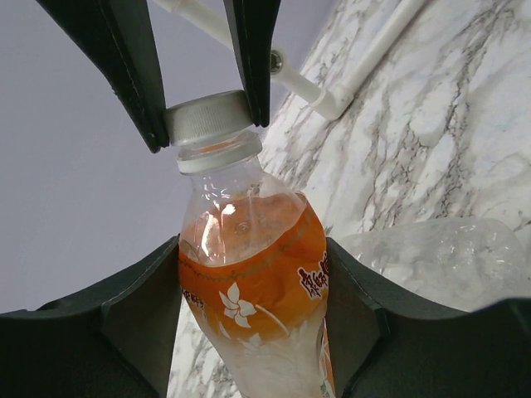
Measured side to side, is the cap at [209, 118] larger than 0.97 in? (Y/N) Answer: N
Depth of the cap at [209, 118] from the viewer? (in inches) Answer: 4.1 in
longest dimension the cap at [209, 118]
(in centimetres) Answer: 2.8 cm
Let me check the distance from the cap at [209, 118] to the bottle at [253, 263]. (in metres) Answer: 0.049 m
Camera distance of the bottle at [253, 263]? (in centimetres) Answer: 10.5 cm
